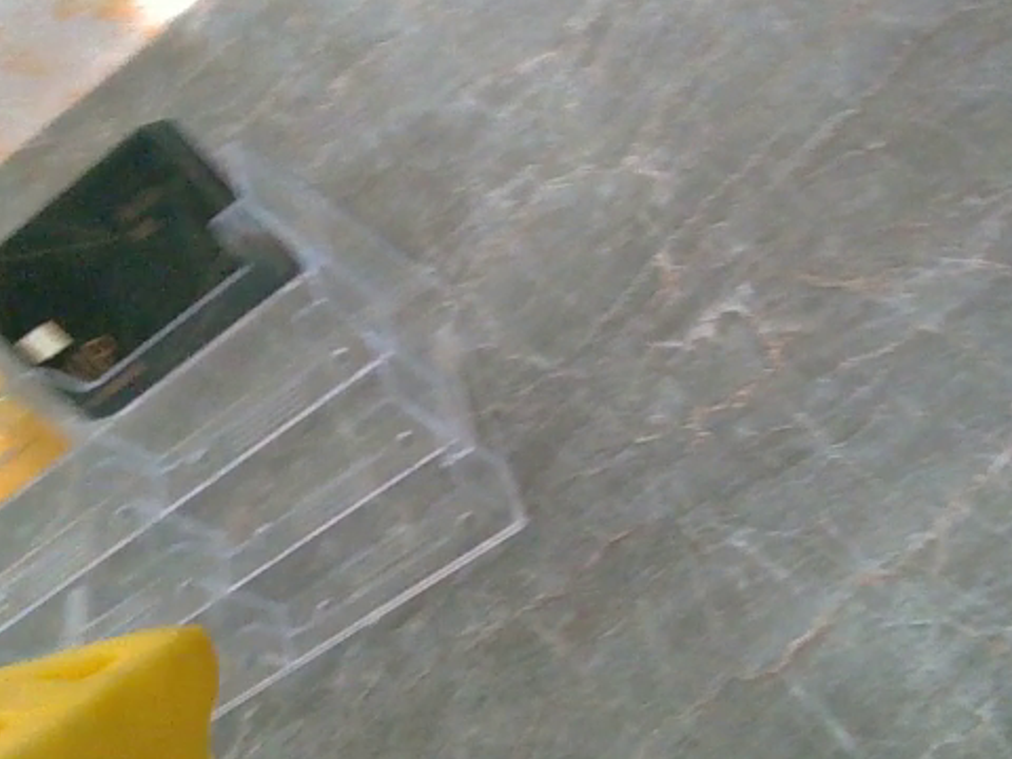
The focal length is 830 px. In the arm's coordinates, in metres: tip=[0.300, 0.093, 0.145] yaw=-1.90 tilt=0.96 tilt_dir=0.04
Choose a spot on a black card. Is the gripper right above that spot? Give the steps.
Black card: at (108, 262)
Where the gripper would land: (884, 698)
Offset right in the image: about -0.168 m
Offset up in the image: about 0.108 m
Image right, in the arm's axes = (cos(yaw), sin(yaw)) = (cos(-1.90), sin(-1.90)) = (-0.323, -0.946)
Image up, in the arm's axes = (-sin(yaw), cos(yaw)) = (0.946, -0.323)
Move = offset right * image right + offset up * image up = -0.168 * (-0.323, -0.946) + 0.108 * (0.946, -0.323) = (0.156, 0.124) m
Goal = tip + move = (0.300, 0.093) + (0.156, 0.124) = (0.456, 0.217) m
Distance to move = sqrt(0.156^2 + 0.124^2) = 0.199 m
Lined up (within 0.02 m)? 0.199 >= 0.02, so no
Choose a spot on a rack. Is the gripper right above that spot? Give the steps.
Rack: at (245, 473)
Where the gripper would land: (884, 698)
Offset right in the image: about -0.228 m
Offset up in the image: about 0.083 m
Image right, in the arm's axes = (cos(yaw), sin(yaw)) = (cos(-1.90), sin(-1.90)) = (-0.323, -0.946)
Image up, in the arm's axes = (-sin(yaw), cos(yaw)) = (0.946, -0.323)
Move = offset right * image right + offset up * image up = -0.228 * (-0.323, -0.946) + 0.083 * (0.946, -0.323) = (0.152, 0.189) m
Goal = tip + move = (0.300, 0.093) + (0.152, 0.189) = (0.452, 0.282) m
Distance to move = sqrt(0.152^2 + 0.189^2) = 0.243 m
Lined up (within 0.02 m)? 0.243 >= 0.02, so no
